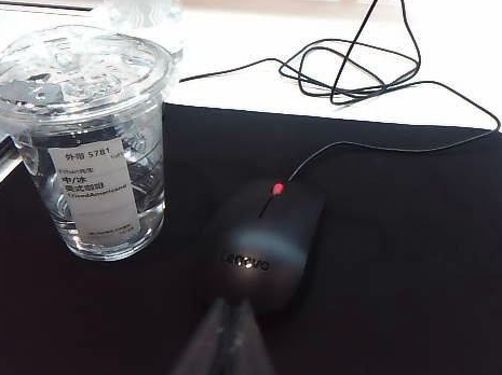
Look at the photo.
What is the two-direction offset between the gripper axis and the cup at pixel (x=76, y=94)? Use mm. Move 88mm to the left and 22mm down.
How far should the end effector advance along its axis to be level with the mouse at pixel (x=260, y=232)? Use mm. 131mm forward.
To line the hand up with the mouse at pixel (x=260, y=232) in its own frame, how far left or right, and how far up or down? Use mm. Go 4mm to the left and 99mm down.
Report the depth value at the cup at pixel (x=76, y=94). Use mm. Maybe 226mm.
